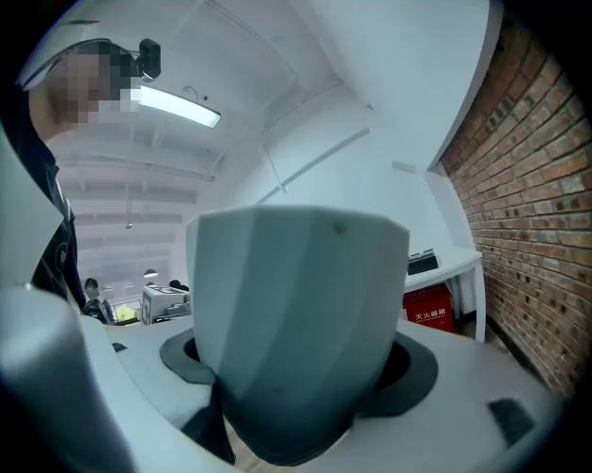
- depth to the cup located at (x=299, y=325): 5.0 centimetres
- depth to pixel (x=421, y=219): 105.9 centimetres
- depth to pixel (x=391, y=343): 6.3 centimetres
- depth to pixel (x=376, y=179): 126.8 centimetres
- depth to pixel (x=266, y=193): 198.7 centimetres
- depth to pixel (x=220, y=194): 270.7 centimetres
